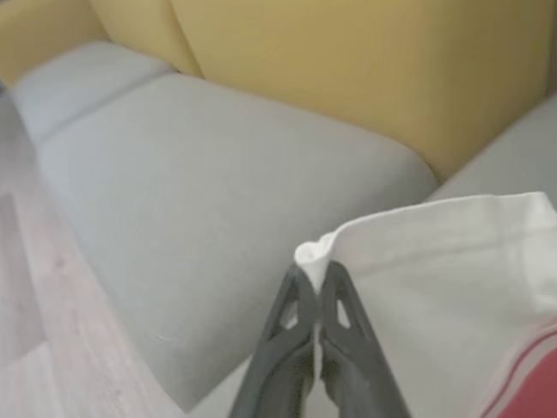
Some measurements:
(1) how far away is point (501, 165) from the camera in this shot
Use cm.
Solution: approx. 57 cm
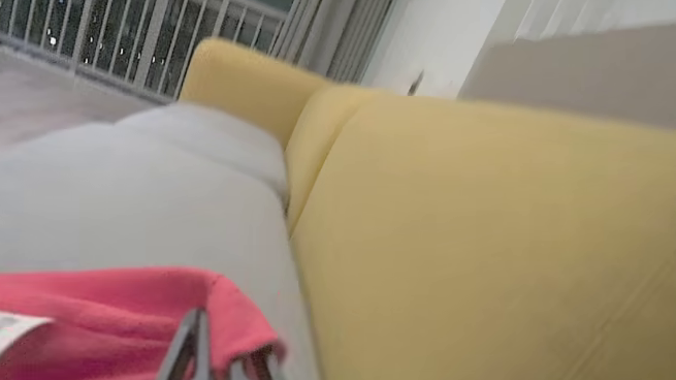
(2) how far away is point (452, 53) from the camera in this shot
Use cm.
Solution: approx. 193 cm
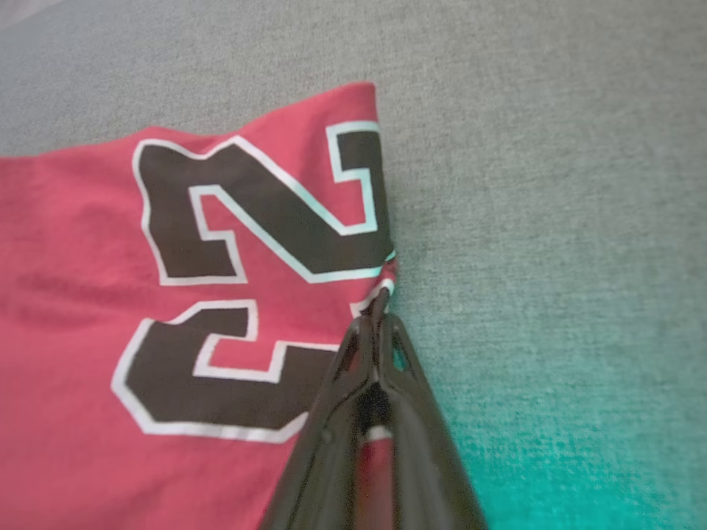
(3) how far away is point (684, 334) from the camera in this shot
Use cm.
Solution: approx. 8 cm
